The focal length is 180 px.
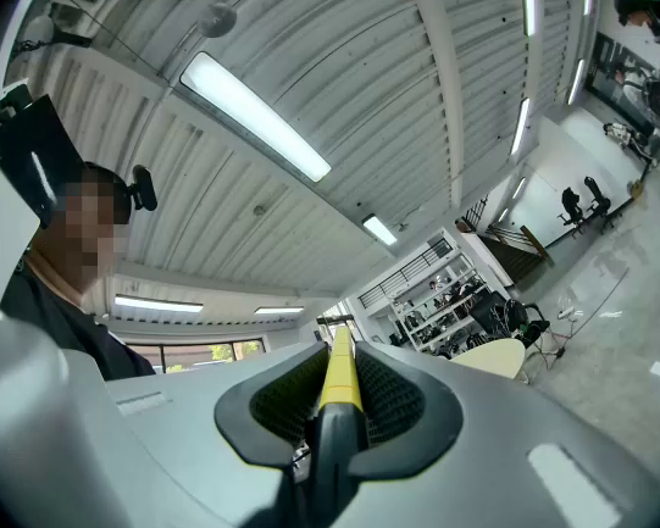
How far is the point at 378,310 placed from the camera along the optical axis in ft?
30.222

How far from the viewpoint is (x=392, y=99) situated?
4.316ft

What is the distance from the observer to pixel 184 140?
100.3cm

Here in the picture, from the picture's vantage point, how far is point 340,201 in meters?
2.299

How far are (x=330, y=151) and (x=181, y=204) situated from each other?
1.509 m

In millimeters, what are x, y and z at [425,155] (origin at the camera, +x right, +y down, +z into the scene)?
(1319, -1504, 2120)

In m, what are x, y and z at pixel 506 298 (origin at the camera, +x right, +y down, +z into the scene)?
(3.505, 0.746, 2.759)

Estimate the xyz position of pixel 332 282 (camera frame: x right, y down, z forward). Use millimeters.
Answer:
(58, 447, 4462)

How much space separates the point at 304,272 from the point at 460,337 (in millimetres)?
3710

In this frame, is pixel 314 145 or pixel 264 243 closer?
pixel 314 145

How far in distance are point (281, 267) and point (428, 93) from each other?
10.274ft

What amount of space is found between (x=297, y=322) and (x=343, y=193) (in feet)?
15.798

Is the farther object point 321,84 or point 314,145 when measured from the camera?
point 314,145

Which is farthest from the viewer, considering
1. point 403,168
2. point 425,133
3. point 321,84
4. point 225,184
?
point 403,168

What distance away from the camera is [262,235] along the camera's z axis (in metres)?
2.246

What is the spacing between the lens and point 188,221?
1.583m

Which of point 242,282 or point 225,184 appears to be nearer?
point 225,184

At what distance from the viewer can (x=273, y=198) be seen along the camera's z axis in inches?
72.10

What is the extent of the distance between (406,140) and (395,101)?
552mm

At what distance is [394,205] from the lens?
2866 millimetres

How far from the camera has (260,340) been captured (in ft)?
15.852

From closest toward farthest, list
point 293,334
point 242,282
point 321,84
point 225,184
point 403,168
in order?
point 321,84 < point 225,184 < point 403,168 < point 242,282 < point 293,334

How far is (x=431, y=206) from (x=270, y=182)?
10.479 feet
